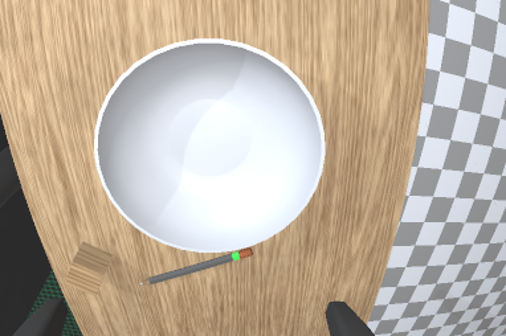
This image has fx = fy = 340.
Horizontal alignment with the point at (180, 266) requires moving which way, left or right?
Left
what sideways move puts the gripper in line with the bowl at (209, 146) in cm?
Right by 0.3 cm
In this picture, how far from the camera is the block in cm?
Approx. 32.3 cm
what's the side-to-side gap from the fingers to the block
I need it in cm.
Left by 11.9 cm
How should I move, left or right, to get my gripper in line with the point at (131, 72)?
Left
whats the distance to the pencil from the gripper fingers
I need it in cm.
Approx. 23.0 cm
